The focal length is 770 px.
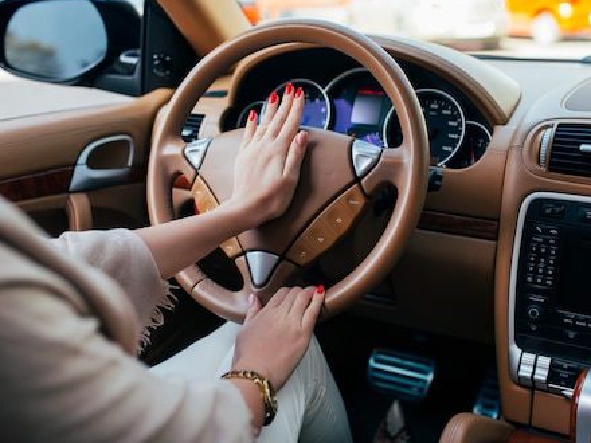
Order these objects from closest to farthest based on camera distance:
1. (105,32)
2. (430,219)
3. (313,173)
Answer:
(313,173) → (430,219) → (105,32)

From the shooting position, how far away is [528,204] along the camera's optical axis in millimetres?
1632

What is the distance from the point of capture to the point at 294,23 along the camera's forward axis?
1426 millimetres

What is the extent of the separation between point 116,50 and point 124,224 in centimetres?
56

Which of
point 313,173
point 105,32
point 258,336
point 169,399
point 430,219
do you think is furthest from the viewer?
point 105,32

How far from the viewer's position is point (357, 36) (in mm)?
1386

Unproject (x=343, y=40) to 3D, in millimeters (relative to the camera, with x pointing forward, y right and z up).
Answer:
(1398, 87, 330)

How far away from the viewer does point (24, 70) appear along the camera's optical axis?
8.05ft

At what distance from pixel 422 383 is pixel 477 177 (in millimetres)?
788

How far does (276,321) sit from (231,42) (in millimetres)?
574

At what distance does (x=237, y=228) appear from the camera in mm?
1401

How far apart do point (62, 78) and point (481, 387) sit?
157 centimetres

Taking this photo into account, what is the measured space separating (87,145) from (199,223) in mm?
823

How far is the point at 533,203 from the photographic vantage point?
1624 millimetres

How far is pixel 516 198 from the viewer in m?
1.65

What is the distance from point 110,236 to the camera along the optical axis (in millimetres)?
1274

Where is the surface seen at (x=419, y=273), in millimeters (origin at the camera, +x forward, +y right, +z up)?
(1940, 313, -130)

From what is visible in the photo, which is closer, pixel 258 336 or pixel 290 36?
pixel 258 336

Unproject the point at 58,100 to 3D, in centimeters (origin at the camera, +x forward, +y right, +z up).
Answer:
(237, -74, 38)

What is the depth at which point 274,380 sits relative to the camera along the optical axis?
112 centimetres

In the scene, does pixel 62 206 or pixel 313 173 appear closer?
pixel 313 173

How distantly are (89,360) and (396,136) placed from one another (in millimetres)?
1328
